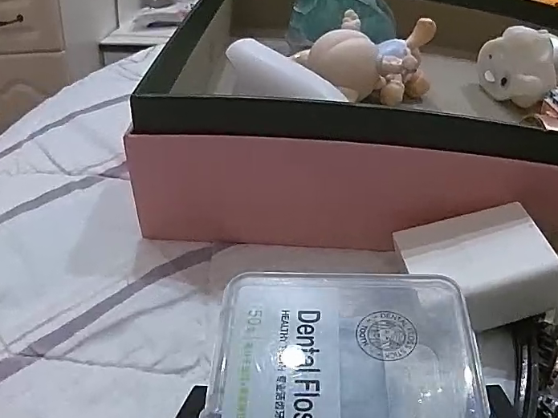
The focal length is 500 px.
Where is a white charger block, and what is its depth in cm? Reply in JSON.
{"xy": [507, 273], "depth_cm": 14.9}
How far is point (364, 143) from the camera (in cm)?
15.5
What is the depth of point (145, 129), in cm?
14.8
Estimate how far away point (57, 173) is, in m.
0.193
